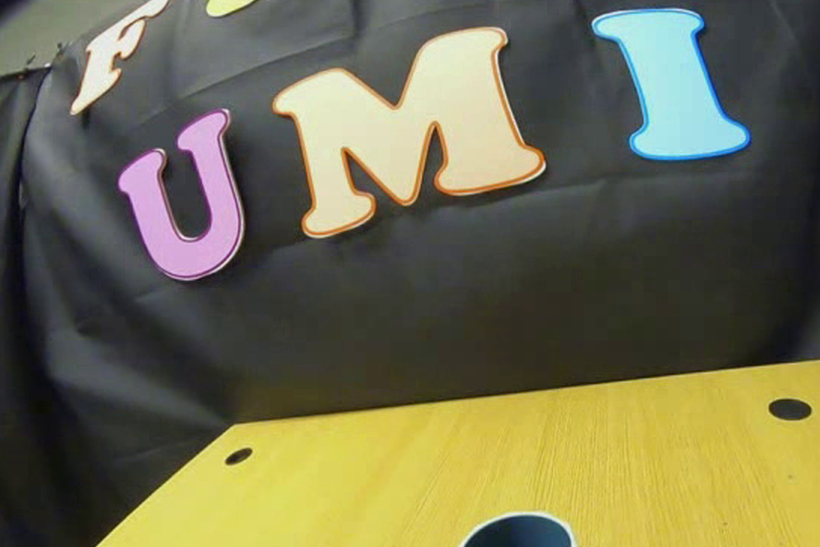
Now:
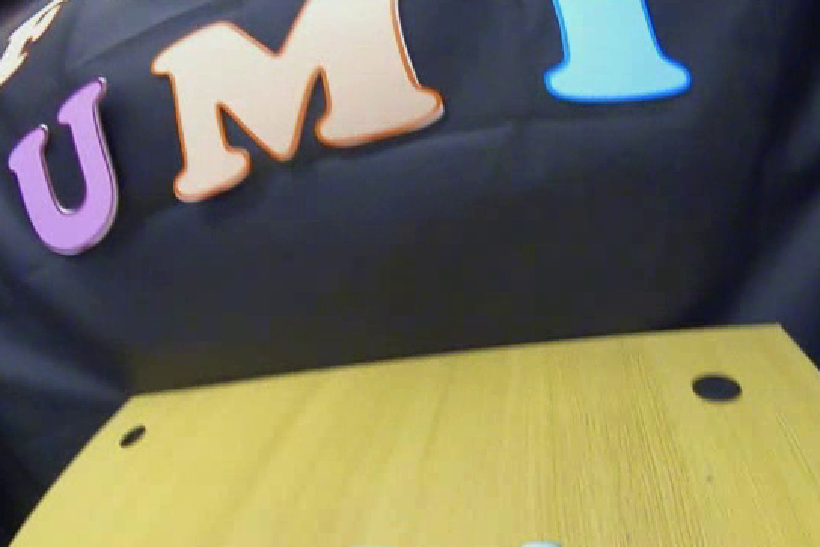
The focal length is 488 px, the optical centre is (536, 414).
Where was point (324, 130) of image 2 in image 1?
[443, 180]
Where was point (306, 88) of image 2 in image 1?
[425, 140]
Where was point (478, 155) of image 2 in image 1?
[576, 208]
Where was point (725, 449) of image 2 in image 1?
[803, 457]
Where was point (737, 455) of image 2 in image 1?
[814, 461]
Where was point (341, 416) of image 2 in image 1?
[454, 438]
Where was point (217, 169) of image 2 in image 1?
[345, 209]
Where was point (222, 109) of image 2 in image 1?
[347, 153]
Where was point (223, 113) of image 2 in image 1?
[349, 157]
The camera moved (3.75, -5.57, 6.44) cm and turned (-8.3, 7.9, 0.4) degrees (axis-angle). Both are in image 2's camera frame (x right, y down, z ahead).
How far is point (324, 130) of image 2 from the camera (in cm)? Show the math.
Match in image 1: (443, 180)
Lens distortion: too large to triangulate
Depth by eye ≈ 42.5 cm
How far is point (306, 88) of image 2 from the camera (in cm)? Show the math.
Match in image 1: (425, 140)
Lens distortion: too large to triangulate
Depth by eye ≈ 38.6 cm
